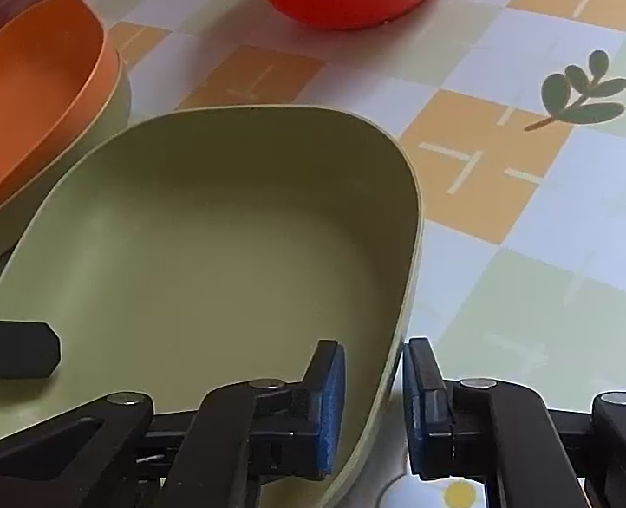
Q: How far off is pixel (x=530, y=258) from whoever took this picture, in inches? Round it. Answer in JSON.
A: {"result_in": 8}
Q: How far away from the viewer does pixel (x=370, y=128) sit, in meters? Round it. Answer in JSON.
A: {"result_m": 0.17}
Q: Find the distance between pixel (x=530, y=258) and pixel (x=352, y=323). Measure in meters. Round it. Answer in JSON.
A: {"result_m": 0.06}
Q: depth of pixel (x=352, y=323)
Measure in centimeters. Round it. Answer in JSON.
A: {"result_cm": 17}
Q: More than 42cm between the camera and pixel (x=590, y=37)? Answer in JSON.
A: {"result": false}
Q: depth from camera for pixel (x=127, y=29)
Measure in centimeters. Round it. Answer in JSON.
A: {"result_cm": 36}
